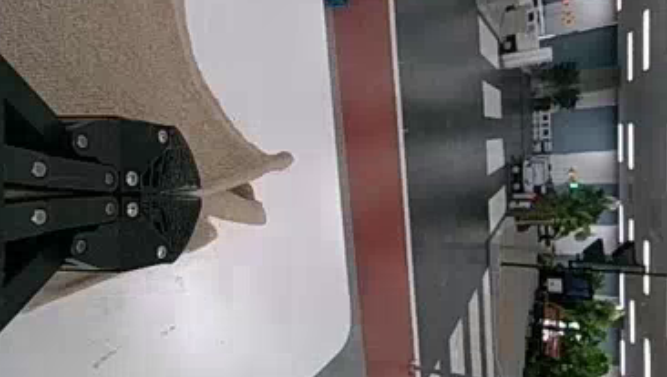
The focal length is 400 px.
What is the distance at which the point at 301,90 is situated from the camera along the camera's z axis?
0.458 m

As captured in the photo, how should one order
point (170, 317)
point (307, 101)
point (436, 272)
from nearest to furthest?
point (170, 317) → point (307, 101) → point (436, 272)

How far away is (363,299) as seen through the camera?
260.1 cm

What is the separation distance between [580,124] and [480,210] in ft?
35.032

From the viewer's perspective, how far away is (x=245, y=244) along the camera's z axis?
0.375 metres

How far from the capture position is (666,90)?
706.1 cm

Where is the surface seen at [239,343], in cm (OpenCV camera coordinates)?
(-8.7, 14.4, 36.4)

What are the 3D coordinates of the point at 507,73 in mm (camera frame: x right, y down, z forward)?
(3821, -2522, 8663)

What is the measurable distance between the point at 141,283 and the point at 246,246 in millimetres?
109

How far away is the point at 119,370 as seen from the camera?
0.269m

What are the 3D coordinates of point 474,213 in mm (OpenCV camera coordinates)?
(1928, 349, 5393)

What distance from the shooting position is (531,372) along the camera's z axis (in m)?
9.410

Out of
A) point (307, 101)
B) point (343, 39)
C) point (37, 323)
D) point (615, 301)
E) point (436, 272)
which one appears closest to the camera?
point (37, 323)

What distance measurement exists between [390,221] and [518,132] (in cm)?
841.5

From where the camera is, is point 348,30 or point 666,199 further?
point 666,199

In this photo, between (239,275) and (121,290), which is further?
(239,275)

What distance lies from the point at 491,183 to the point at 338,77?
16.065ft

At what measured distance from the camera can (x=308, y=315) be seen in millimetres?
460

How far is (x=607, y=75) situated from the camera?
42.317 ft

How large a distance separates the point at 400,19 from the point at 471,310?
140.69 inches

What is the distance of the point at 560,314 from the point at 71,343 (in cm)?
1446.4

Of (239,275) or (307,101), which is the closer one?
(239,275)

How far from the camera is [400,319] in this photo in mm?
3051
